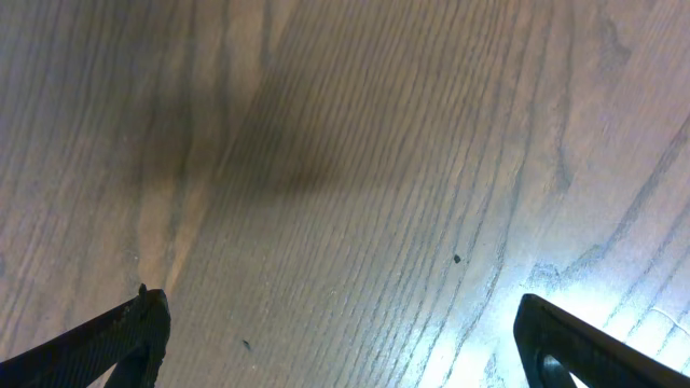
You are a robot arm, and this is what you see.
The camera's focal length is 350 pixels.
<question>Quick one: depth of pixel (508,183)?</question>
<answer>19.1 cm</answer>
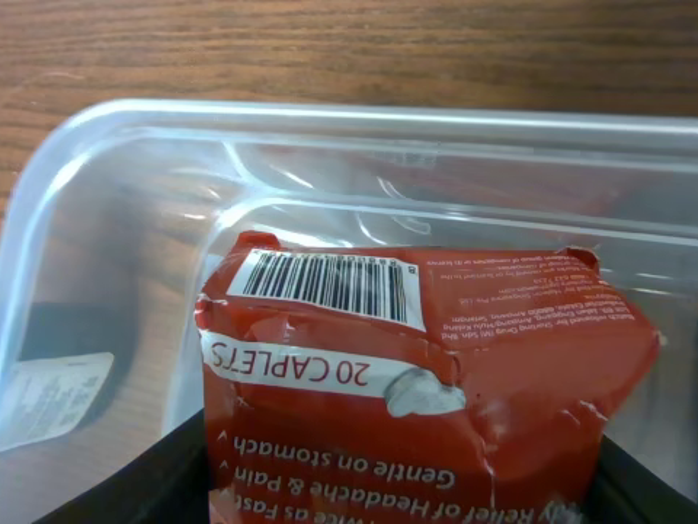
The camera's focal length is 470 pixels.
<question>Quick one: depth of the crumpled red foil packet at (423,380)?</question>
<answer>6.4 cm</answer>
